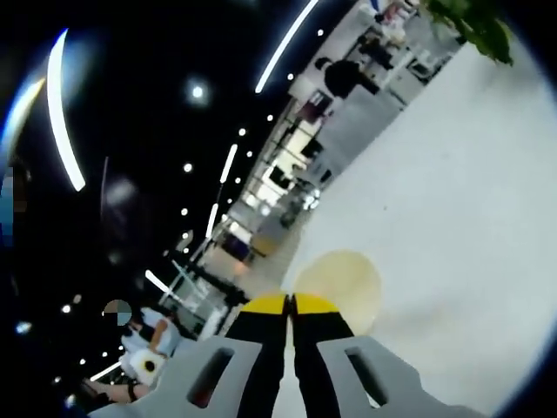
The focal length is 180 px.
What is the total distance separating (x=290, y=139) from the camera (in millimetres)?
5152

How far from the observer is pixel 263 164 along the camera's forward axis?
546.9 centimetres

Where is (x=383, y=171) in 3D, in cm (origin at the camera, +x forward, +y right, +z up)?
(54.6, 31.7, 13.5)

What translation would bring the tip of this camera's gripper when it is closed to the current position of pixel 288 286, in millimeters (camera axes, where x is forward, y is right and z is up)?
(518, -9, -223)

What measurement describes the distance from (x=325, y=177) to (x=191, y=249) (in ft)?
16.768

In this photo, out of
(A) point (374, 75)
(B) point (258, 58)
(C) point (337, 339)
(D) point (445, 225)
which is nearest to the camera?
(C) point (337, 339)

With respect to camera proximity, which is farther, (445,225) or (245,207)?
(245,207)

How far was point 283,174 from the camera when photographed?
15.475 feet

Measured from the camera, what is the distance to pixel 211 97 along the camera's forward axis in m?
2.542

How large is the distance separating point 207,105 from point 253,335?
346.8cm

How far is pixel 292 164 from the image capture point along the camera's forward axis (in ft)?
17.230

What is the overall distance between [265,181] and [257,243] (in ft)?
5.932

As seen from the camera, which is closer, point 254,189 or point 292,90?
point 292,90

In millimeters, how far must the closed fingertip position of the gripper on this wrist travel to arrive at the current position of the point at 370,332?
194

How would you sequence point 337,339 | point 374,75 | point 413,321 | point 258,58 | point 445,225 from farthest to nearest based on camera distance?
1. point 374,75
2. point 258,58
3. point 445,225
4. point 413,321
5. point 337,339

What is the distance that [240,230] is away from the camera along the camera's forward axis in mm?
5359

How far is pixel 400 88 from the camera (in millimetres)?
1656

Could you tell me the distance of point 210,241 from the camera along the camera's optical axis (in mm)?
5427

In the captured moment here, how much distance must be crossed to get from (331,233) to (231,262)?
5.226m

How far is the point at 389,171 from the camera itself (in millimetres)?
504

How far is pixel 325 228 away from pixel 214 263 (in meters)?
5.355

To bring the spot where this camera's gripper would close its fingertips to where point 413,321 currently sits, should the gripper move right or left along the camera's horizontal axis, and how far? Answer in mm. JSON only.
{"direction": "right", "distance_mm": 152}

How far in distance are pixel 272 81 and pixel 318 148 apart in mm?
2131

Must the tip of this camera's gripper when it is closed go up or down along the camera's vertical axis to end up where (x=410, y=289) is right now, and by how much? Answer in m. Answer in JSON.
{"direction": "down", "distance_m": 0.058}

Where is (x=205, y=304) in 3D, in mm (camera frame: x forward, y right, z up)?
(4536, -2396, -2703)

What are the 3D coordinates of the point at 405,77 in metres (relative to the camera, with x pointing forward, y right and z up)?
(1.526, 1.497, 1.711)

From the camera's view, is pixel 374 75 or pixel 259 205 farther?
pixel 259 205
